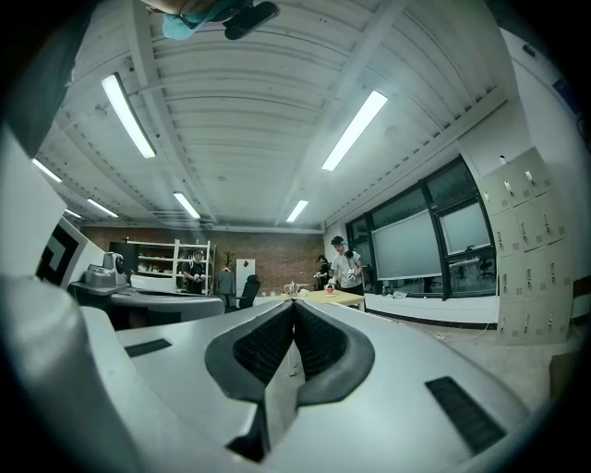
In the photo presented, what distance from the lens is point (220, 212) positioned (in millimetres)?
3781

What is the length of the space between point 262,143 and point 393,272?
3.521 metres

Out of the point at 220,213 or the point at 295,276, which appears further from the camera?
the point at 295,276

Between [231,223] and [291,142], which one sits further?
[231,223]

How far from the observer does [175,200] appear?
2.820m

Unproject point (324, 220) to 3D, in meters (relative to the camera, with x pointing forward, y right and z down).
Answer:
(4.919, 1.042, -0.414)

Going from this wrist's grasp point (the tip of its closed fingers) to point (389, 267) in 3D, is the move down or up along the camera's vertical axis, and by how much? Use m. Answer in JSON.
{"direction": "down", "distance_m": 0.765}

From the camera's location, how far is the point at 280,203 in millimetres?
3532

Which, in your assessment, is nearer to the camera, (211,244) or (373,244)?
(373,244)

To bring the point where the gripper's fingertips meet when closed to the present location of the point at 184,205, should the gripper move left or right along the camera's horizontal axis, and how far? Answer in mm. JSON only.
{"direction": "left", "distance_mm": 2329}

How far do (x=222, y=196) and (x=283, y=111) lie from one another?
2.387 metres

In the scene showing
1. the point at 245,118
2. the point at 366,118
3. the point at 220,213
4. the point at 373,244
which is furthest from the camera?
the point at 220,213

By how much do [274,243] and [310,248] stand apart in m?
1.292

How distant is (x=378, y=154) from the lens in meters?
1.942

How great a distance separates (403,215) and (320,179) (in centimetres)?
193.1

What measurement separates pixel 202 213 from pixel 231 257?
62.48 inches

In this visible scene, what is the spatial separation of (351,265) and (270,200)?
2351 millimetres

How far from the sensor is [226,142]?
5.394ft

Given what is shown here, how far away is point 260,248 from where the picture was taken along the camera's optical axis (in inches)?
174.98

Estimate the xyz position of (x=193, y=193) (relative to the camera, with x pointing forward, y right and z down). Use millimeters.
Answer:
(2680, -2310, -867)

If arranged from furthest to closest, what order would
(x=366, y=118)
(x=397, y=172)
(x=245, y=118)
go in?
(x=397, y=172) → (x=245, y=118) → (x=366, y=118)

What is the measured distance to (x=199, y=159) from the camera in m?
1.836

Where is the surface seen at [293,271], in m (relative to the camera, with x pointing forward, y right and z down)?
(4.521, -0.079, 1.309)

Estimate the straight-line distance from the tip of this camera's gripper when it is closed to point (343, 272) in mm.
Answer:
2212

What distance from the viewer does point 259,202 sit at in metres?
3.432

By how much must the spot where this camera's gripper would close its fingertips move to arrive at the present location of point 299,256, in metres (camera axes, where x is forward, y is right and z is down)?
(4.619, 0.147, 0.791)

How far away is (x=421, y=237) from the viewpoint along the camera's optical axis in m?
2.103
